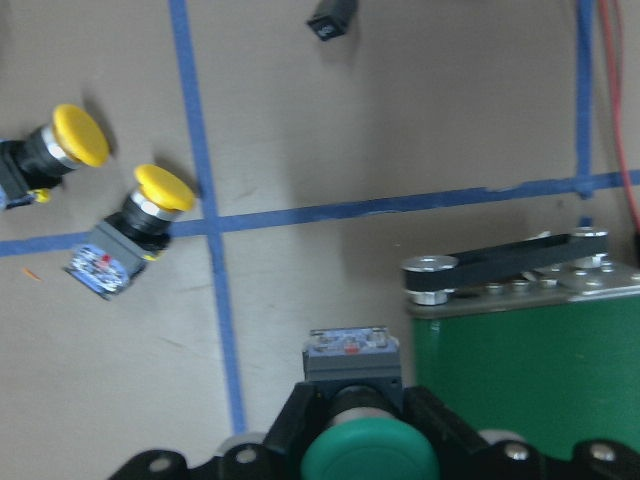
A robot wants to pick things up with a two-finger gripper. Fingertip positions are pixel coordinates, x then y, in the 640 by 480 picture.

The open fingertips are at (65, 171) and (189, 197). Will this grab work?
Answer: No

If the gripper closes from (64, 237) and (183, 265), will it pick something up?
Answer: Yes

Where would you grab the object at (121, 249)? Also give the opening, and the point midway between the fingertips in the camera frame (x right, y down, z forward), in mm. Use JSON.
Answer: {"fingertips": [[100, 200], [178, 260]], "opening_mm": 59, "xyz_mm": [-113, -7, 286]}

